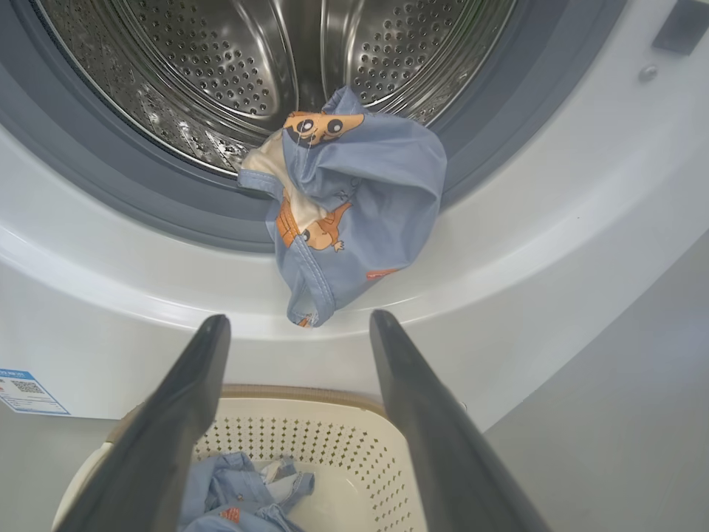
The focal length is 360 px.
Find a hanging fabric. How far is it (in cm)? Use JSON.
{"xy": [354, 200], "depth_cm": 21.0}
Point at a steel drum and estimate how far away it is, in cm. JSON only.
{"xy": [221, 67], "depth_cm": 49.6}
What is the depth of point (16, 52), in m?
0.19
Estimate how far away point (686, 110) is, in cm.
17.1
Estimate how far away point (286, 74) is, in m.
0.50
